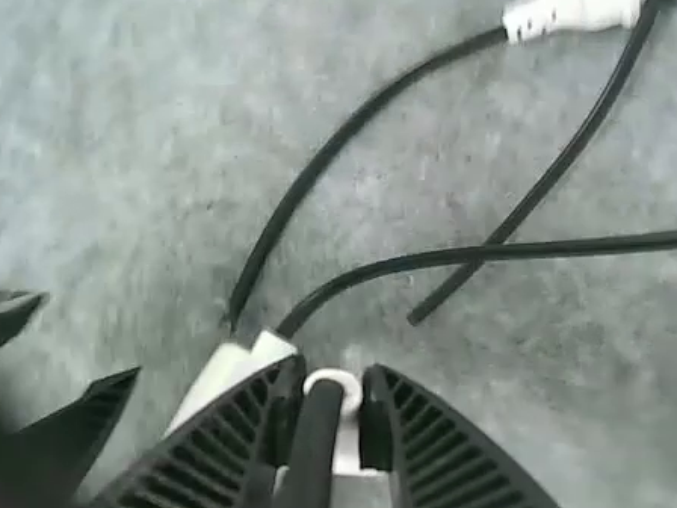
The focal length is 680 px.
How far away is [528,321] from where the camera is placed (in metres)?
0.20

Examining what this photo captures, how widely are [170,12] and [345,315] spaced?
0.377 feet

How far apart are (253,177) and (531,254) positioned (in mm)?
89

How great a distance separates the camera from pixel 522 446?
194 mm

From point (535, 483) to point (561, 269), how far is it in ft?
0.38

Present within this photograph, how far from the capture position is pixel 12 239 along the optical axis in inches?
8.96

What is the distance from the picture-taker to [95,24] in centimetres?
23.1

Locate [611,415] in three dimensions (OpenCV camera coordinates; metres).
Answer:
(0.077, 0.046, 0.190)

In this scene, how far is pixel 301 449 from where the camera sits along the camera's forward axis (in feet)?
0.33

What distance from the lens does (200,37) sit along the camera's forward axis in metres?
0.22

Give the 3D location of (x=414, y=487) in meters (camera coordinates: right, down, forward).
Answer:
(0.011, 0.032, 0.095)

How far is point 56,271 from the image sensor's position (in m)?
0.22

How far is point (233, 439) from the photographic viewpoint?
103 mm

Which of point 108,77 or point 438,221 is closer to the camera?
point 438,221

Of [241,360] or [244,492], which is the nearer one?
[244,492]

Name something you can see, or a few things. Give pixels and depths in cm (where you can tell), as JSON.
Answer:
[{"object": "white plug", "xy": [231, 365], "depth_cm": 19.9}, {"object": "black cord", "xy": [296, 484]}]

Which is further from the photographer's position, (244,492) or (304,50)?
(304,50)

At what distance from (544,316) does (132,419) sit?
129 millimetres
